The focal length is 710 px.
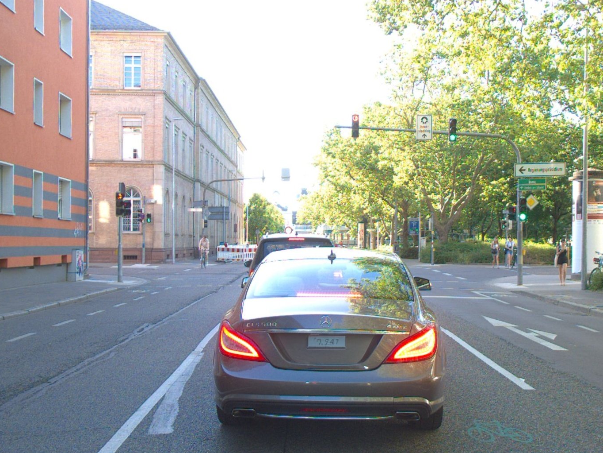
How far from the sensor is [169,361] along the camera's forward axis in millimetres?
9232

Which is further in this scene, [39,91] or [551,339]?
[39,91]

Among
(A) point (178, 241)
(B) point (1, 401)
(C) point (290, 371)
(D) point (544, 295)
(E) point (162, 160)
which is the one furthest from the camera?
(A) point (178, 241)

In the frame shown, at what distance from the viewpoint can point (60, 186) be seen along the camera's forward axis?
24.6m

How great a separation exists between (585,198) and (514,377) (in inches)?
865

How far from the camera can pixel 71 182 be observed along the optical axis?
25.7m

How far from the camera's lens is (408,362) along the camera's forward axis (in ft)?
16.2

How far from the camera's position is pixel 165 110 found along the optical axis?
45022 millimetres

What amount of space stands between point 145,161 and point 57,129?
20.3 metres

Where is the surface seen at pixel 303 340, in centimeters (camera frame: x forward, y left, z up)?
(500, -1, -76)

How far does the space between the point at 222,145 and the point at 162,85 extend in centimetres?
2828

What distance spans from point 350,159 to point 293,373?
69.3 m

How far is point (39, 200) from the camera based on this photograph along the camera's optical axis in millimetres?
22974

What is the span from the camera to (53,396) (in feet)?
23.7

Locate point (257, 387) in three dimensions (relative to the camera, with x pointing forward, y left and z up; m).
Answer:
(4.94, 0.30, -1.06)

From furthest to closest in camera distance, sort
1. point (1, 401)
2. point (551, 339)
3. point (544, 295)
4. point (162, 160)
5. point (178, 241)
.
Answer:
point (178, 241)
point (162, 160)
point (544, 295)
point (551, 339)
point (1, 401)

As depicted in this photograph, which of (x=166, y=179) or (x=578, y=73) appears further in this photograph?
(x=166, y=179)

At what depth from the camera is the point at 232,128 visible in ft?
263

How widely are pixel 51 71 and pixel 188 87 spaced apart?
30.7 m

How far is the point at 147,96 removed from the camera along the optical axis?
44.6 m

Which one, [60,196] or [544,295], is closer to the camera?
[544,295]

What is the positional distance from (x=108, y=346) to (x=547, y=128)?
132 ft

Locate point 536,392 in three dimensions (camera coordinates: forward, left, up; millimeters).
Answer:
(7309, -2429, -1643)
